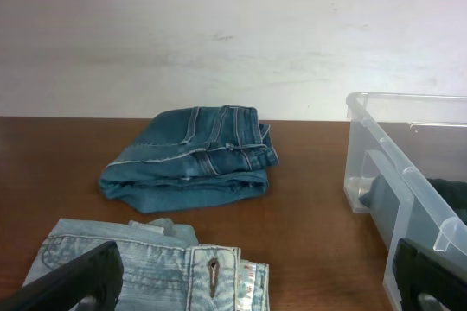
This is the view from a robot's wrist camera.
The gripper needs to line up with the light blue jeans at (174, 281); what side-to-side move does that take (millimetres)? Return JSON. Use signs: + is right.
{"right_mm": -70}
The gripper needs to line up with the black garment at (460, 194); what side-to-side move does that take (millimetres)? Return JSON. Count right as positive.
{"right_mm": 228}
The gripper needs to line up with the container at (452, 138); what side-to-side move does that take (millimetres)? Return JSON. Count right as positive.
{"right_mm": 273}
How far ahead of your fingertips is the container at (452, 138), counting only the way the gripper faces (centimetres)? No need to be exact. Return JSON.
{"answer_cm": 30}
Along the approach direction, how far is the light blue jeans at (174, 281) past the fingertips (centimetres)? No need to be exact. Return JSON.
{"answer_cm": 9}
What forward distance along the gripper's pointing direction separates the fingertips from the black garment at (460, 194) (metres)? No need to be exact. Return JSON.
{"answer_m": 0.20}
